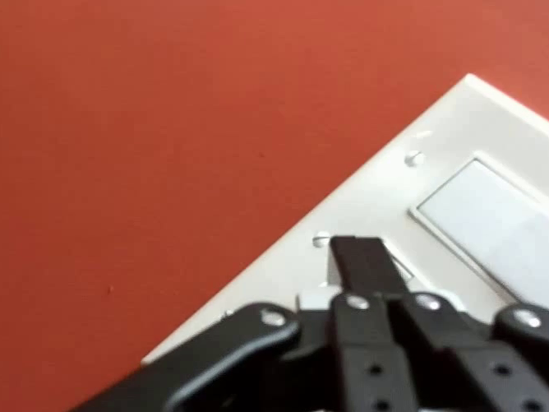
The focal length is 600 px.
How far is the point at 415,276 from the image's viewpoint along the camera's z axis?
20.0 centimetres

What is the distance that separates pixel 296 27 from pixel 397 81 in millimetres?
64

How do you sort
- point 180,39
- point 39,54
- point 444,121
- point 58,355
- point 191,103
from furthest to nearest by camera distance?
point 39,54
point 180,39
point 191,103
point 58,355
point 444,121

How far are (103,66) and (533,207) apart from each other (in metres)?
0.235

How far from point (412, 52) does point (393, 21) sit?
2.1 cm

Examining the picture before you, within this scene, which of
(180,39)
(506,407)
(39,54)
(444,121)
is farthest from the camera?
(39,54)

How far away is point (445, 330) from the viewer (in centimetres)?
11.8

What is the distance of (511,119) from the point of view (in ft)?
0.710

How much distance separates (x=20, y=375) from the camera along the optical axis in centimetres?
25.1

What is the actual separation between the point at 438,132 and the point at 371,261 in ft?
0.304

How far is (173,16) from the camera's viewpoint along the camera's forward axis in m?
0.327

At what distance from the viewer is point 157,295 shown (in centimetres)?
24.5

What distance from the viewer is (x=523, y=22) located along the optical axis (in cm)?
23.9

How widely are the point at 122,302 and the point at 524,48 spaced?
188 millimetres

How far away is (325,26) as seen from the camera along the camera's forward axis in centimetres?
28.0

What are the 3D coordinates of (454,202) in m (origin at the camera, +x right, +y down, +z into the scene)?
(0.061, -0.001, 0.208)

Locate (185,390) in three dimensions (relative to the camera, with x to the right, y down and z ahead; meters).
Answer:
(-0.015, 0.030, 0.097)

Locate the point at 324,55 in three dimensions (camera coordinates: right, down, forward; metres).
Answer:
(0.022, -0.067, 0.271)

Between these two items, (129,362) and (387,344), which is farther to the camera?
(129,362)

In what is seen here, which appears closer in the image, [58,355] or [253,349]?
[253,349]

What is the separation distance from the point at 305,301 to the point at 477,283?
0.184ft

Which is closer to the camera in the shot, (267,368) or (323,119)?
(267,368)

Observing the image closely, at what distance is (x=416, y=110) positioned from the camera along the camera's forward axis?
239mm
